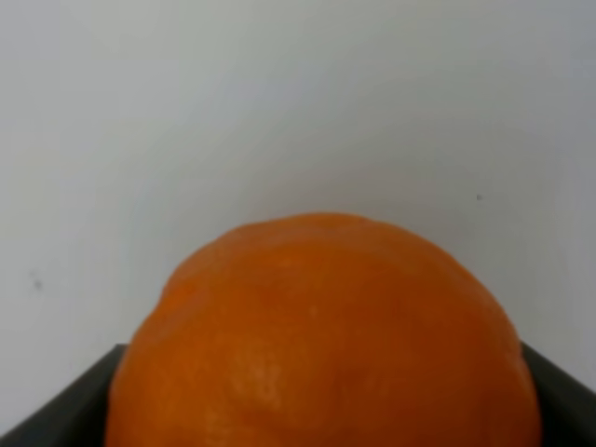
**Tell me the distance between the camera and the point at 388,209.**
16.1 cm

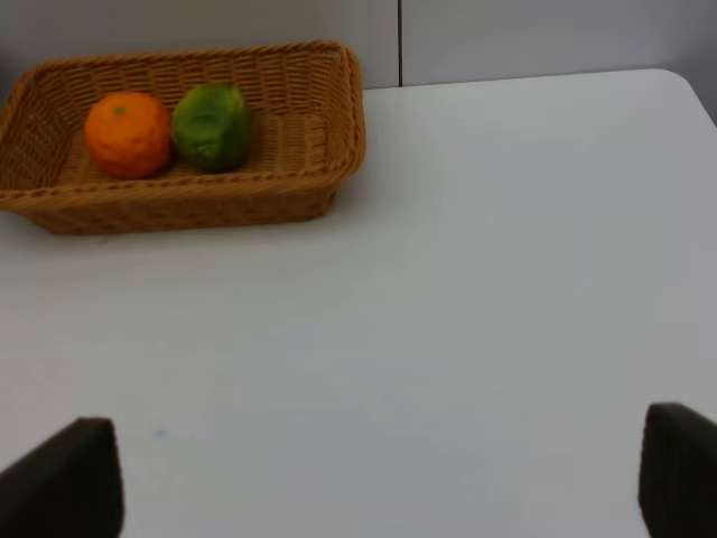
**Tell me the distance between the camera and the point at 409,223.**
52.9 cm

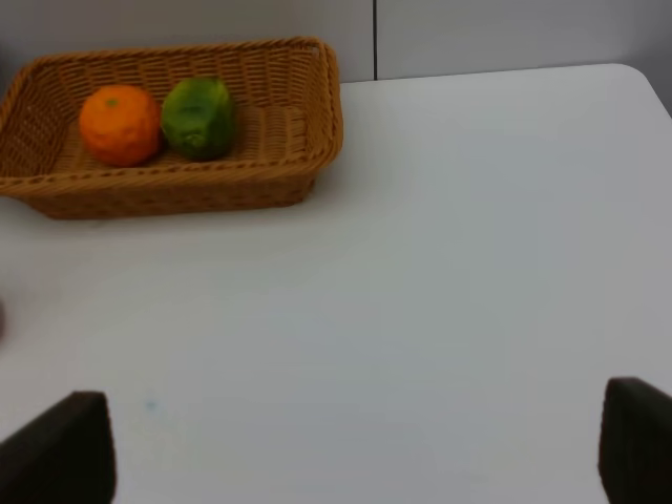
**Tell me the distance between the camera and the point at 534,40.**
62.9 cm

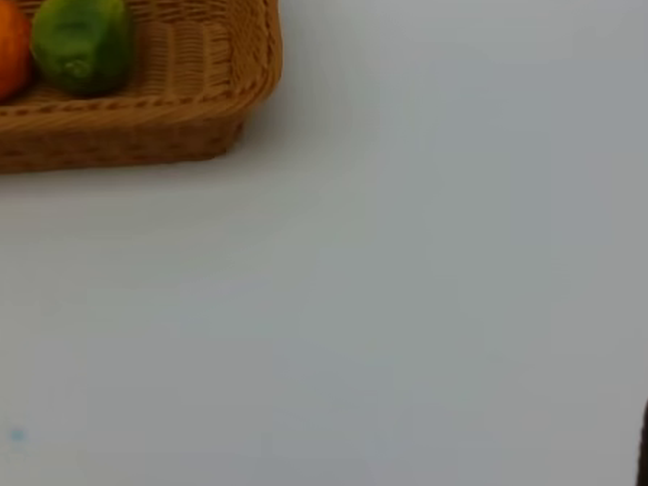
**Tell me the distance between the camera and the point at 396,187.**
51.5 cm

